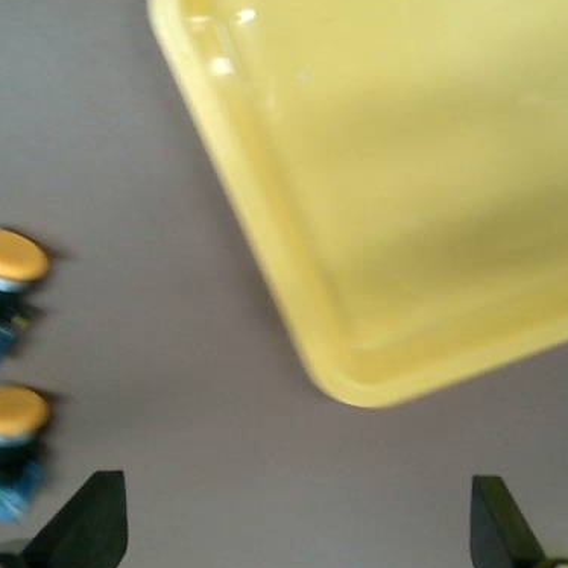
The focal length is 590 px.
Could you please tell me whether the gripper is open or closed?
It is open.
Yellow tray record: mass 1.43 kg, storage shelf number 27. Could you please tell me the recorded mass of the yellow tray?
The recorded mass of the yellow tray is 1.43 kg.
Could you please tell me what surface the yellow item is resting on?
A plain grey surface.
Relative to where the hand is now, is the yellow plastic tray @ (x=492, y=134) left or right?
Right
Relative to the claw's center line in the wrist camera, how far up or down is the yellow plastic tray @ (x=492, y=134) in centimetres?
Up 11.6 centimetres
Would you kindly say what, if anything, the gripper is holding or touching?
The gripper does not appear to be holding anything.
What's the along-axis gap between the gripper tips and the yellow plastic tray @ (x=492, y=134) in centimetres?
17.2 centimetres
